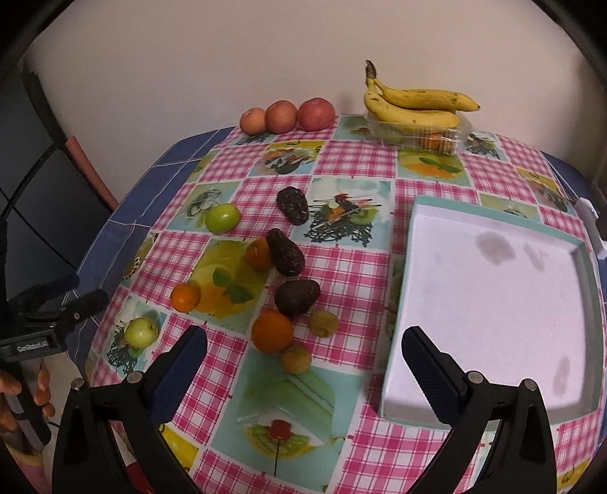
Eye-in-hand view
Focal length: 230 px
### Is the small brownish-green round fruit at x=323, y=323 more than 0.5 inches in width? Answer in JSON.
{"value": true}

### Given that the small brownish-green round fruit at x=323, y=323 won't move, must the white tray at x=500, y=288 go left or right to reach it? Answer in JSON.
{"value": "left"}

